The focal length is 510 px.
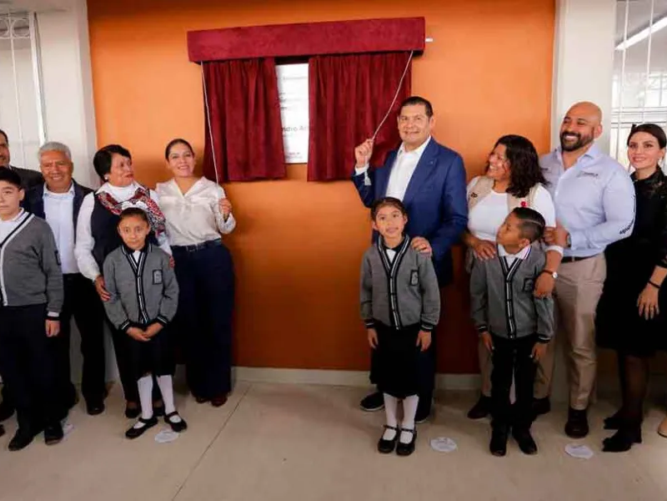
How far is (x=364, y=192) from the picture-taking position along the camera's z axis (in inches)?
109

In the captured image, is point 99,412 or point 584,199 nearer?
point 584,199

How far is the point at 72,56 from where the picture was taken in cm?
308

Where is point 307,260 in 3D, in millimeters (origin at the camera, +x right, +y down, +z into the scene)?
(-166, 65, 3210)

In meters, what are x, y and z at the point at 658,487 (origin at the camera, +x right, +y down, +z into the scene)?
(1.37, 0.99, 2.15)

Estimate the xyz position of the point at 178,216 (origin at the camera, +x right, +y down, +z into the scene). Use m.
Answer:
(-0.86, -0.19, 2.82)

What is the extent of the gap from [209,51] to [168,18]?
388 mm

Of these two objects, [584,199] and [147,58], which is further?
[147,58]

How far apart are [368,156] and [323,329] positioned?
1.20 m

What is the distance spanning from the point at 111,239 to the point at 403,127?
1.61m

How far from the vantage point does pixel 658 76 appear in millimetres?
2959

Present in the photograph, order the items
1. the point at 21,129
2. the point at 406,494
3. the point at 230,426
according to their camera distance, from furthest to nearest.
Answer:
the point at 21,129 > the point at 230,426 > the point at 406,494

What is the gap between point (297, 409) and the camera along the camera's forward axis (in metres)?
2.93

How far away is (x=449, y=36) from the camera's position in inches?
114

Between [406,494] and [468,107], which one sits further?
[468,107]

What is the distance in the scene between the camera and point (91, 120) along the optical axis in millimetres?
3188

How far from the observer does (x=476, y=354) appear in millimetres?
3128

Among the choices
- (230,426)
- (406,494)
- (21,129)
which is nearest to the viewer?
(406,494)

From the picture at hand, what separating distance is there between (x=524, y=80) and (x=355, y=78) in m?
0.96

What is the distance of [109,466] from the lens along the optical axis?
7.81ft

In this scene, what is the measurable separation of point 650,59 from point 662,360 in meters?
1.78

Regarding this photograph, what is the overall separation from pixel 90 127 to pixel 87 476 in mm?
2031

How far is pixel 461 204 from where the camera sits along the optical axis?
8.38 feet
